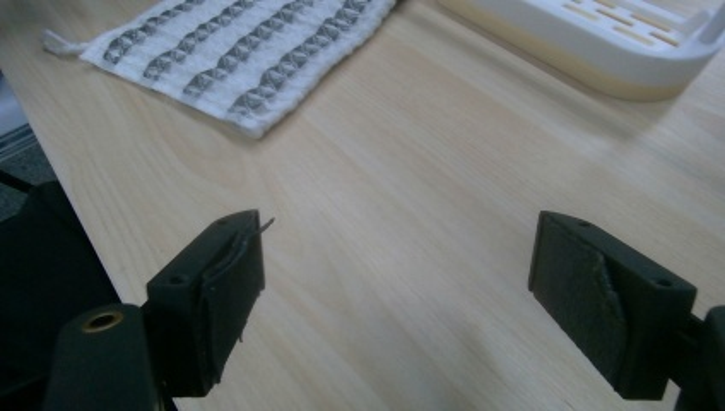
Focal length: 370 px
### what is distance of the cloth located at [248, 52] to the camera
A: 21.3 cm B: 10.0 cm
A: 21.3 cm

### Can you tell how far pixel [252, 338] is from the camera?
A: 13.3 cm B: 8.6 cm
A: 13.3 cm

### What distance is pixel [296, 93] from the camera at?
A: 19.3 cm B: 10.7 cm
A: 19.3 cm

### How much extra distance from the camera does pixel [652, 122] have compared with pixel [247, 264]?
A: 3.3 cm B: 9.6 cm C: 5.6 cm
B: 9.6 cm

### How far from the camera would you say pixel [322, 117] is?
A: 9.4 cm B: 18.9 cm C: 13.3 cm
B: 18.9 cm

### What's the camera's distance to pixel [619, 60]?
A: 7.7 cm B: 27.4 cm C: 11.8 cm D: 18.0 cm
D: 18.0 cm

